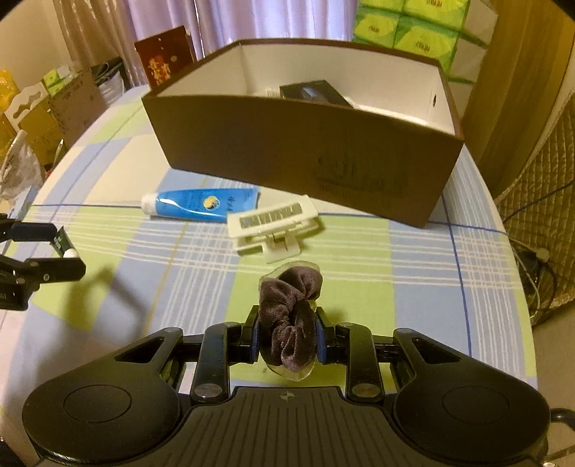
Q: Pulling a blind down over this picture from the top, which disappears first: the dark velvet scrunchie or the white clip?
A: the white clip
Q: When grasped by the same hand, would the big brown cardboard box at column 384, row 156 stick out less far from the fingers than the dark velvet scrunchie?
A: no
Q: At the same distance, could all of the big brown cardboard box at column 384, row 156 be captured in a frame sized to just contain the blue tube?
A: no
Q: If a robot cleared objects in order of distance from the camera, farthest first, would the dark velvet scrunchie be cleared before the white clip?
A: no
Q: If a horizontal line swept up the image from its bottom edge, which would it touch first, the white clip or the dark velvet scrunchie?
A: the dark velvet scrunchie
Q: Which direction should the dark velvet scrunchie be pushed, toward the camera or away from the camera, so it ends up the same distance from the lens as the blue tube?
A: away from the camera
